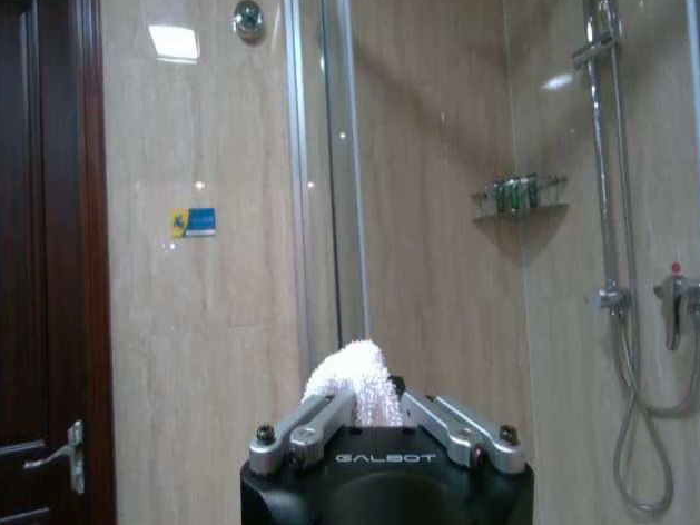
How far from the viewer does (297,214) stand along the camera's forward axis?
3.701ft

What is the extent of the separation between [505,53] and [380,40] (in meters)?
0.539

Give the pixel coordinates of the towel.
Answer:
(354,377)

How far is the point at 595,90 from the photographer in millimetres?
1042

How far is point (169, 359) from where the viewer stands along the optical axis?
1026mm

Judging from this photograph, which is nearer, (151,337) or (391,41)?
(151,337)

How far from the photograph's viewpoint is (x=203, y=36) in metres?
1.110

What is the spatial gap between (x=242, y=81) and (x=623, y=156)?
112.5 centimetres

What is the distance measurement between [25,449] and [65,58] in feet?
2.770

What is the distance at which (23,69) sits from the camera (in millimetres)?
1063

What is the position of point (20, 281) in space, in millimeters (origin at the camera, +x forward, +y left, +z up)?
(1024, 920, -42)

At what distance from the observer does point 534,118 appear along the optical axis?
4.319ft

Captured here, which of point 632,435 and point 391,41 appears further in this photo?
point 391,41

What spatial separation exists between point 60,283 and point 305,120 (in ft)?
2.607

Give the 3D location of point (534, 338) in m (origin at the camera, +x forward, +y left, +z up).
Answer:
(1.334, -0.687, -0.212)

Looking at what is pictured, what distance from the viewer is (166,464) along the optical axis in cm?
100.6

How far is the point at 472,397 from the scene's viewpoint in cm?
128.9
